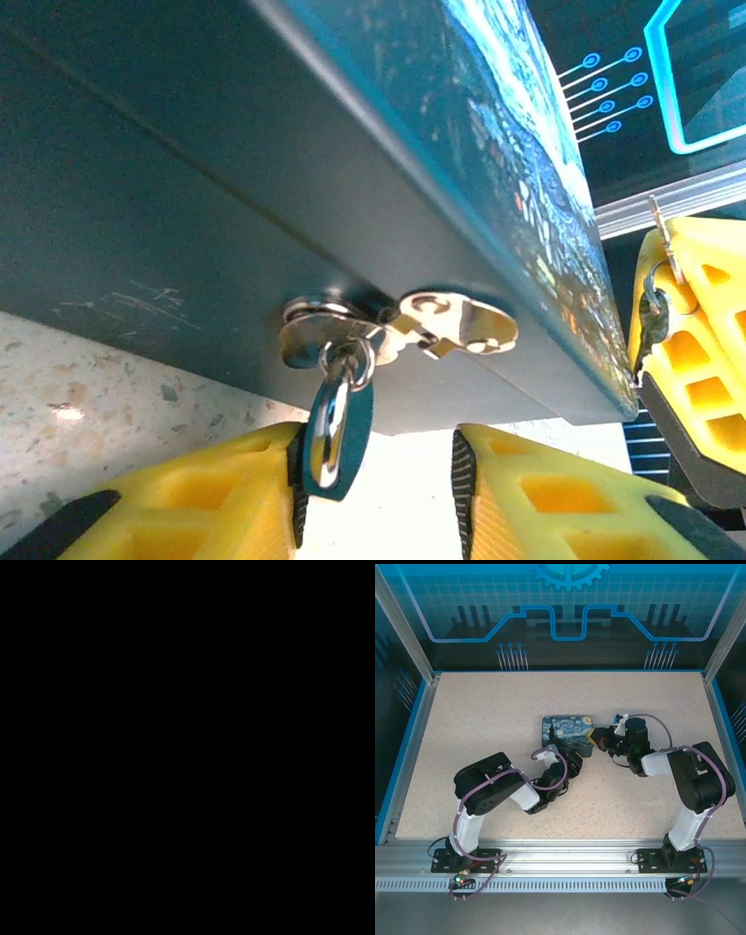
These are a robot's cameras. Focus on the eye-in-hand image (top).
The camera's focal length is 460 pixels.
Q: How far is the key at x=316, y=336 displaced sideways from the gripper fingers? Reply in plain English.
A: The horizontal offset in the image from the tool tip to the key at x=316, y=336 is 10 mm to the left.
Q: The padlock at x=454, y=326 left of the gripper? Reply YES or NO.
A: NO
